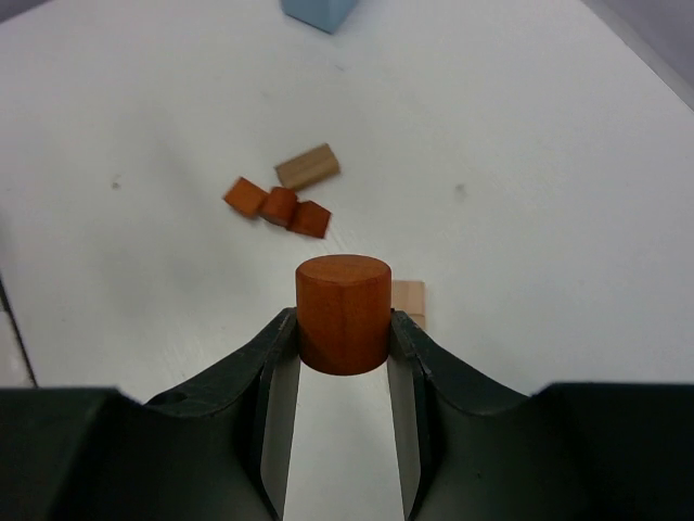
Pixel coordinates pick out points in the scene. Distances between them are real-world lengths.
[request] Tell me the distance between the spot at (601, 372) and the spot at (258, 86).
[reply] They're about 444 mm apart.
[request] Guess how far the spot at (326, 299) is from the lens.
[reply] About 119 mm from the camera.
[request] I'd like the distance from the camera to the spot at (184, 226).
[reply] The spot at (184, 226) sits about 427 mm away.
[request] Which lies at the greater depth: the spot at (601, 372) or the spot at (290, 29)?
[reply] The spot at (290, 29) is farther.
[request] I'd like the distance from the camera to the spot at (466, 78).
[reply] 464 mm from the camera.
